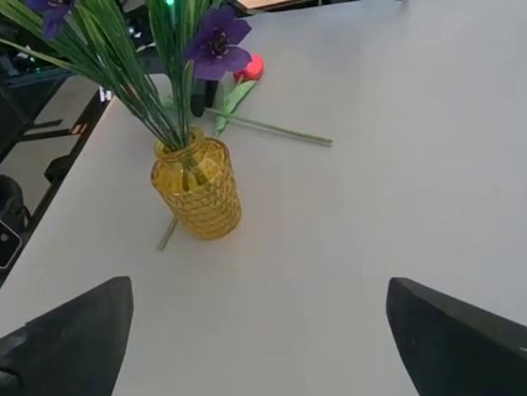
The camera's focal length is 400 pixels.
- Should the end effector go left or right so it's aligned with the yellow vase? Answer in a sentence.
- For alignment with the yellow vase, the direction of travel is left.
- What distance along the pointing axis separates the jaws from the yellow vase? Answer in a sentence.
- The approach depth from the fingertips to the yellow vase is about 23.6 centimeters.
